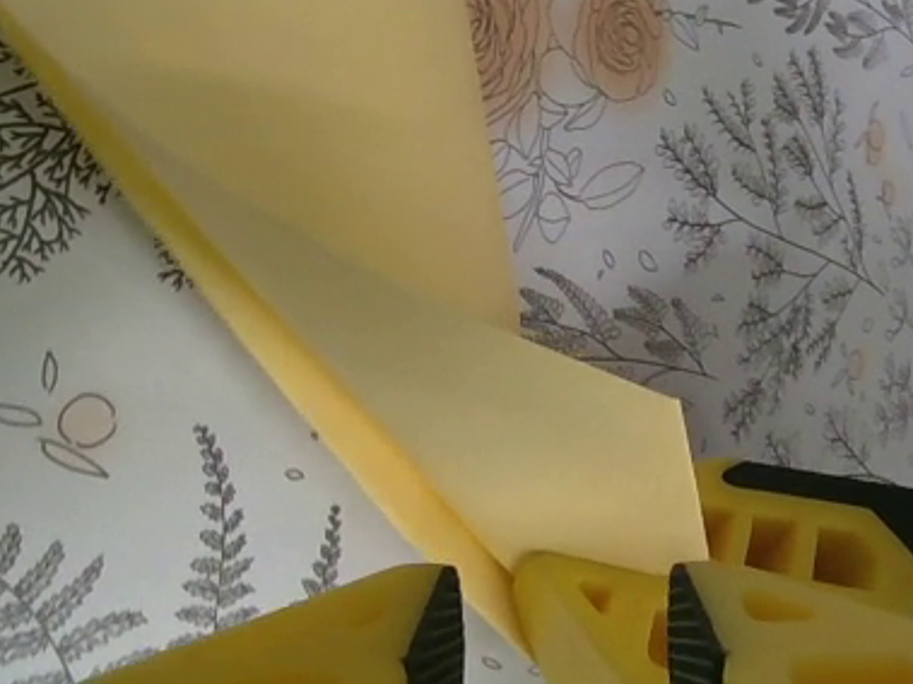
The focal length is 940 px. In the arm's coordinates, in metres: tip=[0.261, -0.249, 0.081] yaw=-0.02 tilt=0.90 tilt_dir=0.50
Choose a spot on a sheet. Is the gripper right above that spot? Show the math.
Sheet: at (321, 140)
Where the gripper would land: (233, 481)
Offset right in the image ≈ 0.013 m
Offset up in the image ≈ 0.050 m
Image right, in the arm's axes = (cos(yaw), sin(yaw)) = (cos(-0.02), sin(-0.02)) = (1.000, -0.020)
Image up, in the arm's axes = (-sin(yaw), cos(yaw)) = (0.020, 1.000)
Move = offset right · image right + offset up · image up = 0.013 · (1.000, -0.020) + 0.050 · (0.020, 1.000) = (0.014, 0.050) m
Goal = tip + move = (0.261, -0.249) + (0.014, 0.050) = (0.275, -0.199) m
Distance to move = √(0.014² + 0.050²) = 0.052 m
Lined up (within 0.02 m)? 0.052 ≥ 0.02, so no
